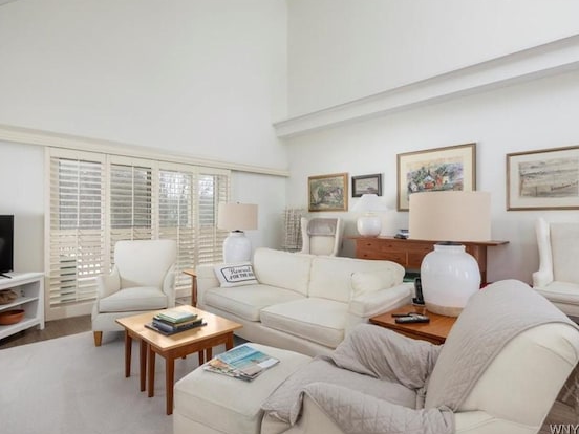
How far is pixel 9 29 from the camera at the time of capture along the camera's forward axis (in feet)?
11.3

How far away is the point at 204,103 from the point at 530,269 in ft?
16.8

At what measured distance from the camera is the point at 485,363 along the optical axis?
3.40ft

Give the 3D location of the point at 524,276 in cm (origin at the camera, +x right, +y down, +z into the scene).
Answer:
(283, 72, 401)

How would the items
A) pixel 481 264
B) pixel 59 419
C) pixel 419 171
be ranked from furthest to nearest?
pixel 419 171
pixel 481 264
pixel 59 419

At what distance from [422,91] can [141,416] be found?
4.88m

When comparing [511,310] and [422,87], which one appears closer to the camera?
[511,310]

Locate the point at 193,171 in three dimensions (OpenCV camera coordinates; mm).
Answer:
(-1551, -735, 5132)

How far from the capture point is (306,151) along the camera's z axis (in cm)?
642

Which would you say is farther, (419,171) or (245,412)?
(419,171)

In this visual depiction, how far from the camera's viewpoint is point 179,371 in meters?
2.48

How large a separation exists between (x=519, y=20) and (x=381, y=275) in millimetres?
3562

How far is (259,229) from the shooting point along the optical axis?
625 cm

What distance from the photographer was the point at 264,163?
6.24 m

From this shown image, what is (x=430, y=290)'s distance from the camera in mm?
2224

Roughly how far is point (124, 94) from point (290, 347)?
13.0ft

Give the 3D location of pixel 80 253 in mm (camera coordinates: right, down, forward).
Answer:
(-2623, 452, 3930)

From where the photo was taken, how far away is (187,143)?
503 centimetres

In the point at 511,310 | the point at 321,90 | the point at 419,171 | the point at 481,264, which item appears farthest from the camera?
the point at 321,90

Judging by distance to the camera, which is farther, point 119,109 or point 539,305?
point 119,109

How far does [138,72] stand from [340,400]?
4.86 metres

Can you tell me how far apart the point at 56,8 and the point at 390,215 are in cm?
526

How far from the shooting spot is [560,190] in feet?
12.5
